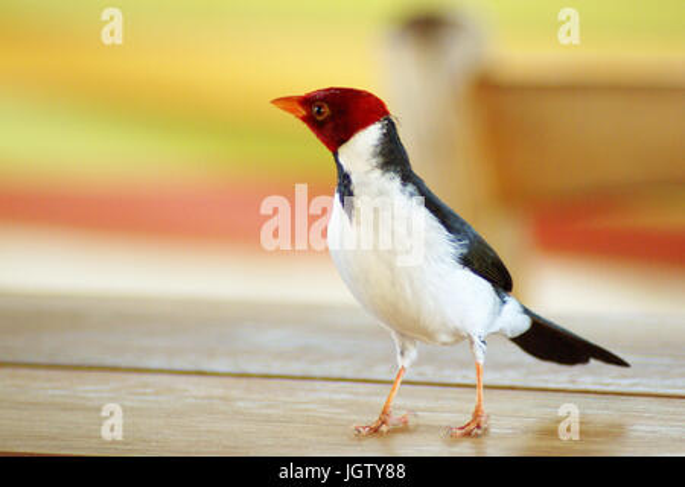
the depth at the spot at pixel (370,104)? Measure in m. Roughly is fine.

Approximately 0.47 m.

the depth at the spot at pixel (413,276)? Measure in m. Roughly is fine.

Approximately 0.47 m.

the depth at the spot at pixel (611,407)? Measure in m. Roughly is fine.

Approximately 0.54 m.

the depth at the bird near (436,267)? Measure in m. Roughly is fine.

Approximately 0.47 m.

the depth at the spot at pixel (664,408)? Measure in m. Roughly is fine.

Approximately 0.53 m.

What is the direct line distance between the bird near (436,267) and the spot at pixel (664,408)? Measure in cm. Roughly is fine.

Approximately 12 cm.

